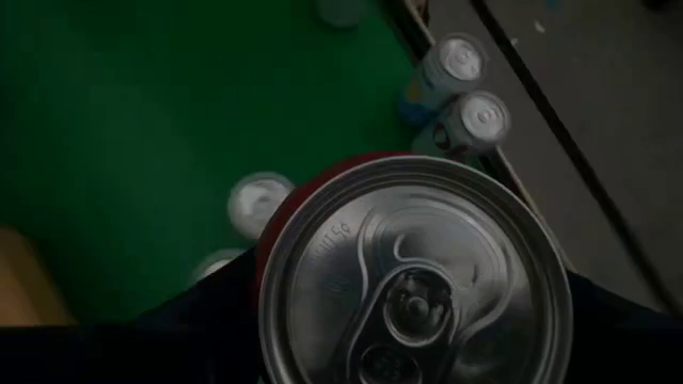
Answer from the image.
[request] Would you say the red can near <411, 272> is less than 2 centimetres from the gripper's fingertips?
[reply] Nope.
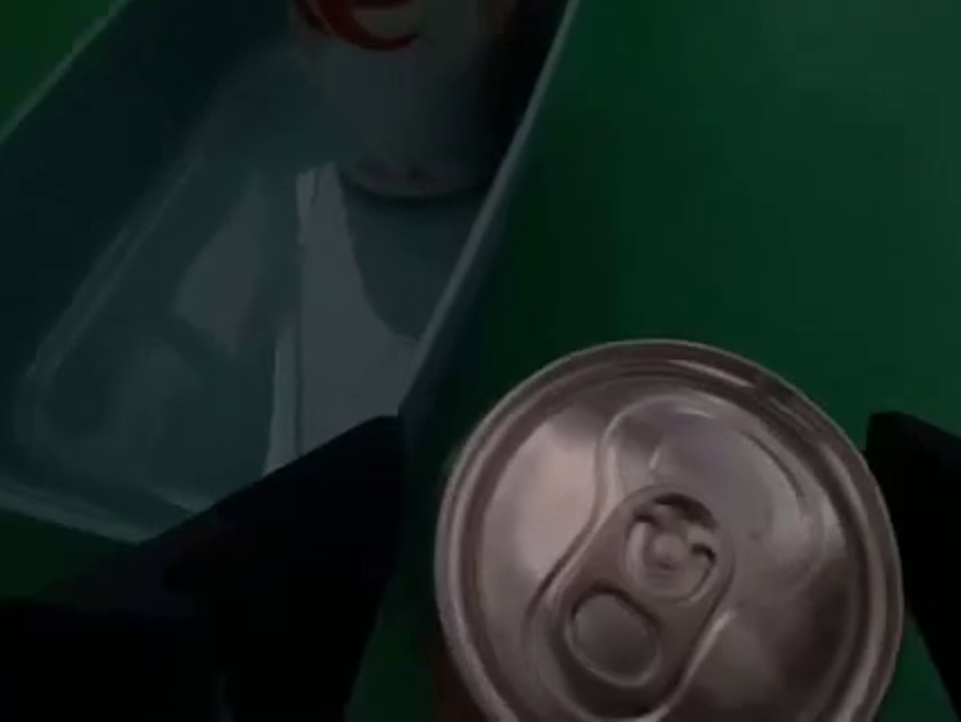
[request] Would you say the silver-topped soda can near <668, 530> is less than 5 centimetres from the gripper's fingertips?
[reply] Yep.
